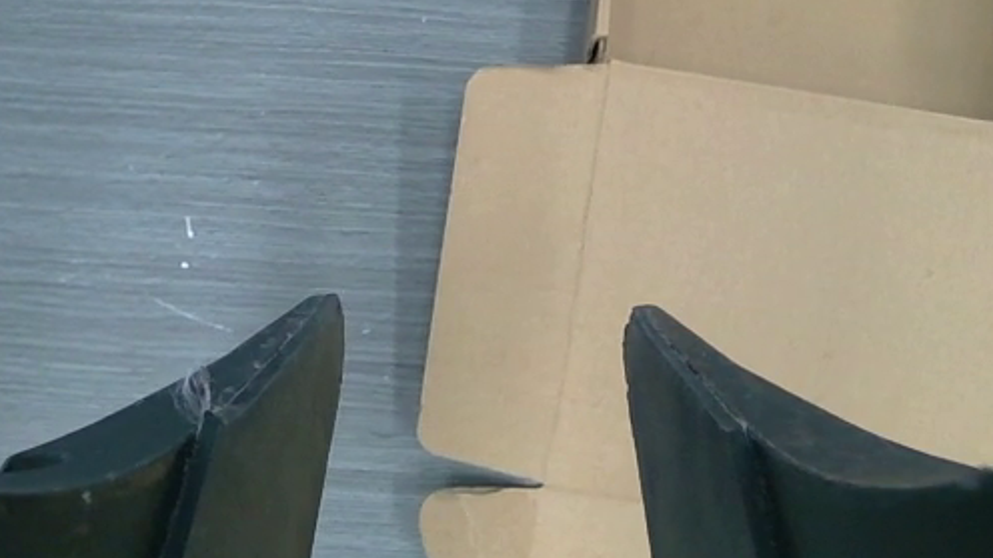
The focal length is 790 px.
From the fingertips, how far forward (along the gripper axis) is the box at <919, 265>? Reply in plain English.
In the pointing direction, the distance still to close between the jaws and the box at <919, 265> is 12 cm.

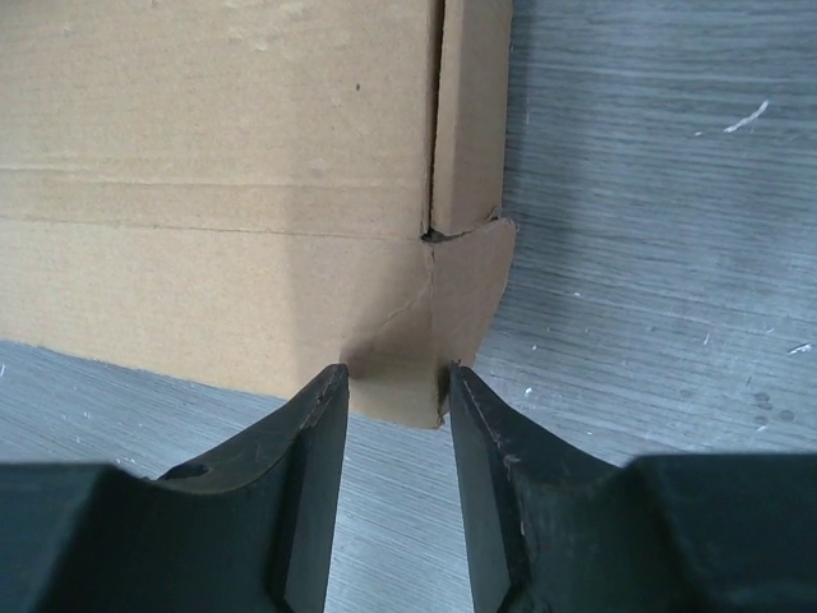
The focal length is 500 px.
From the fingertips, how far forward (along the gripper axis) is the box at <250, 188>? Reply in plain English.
In the pointing direction, the distance still to close between the jaws and the box at <250, 188> is 4 cm.

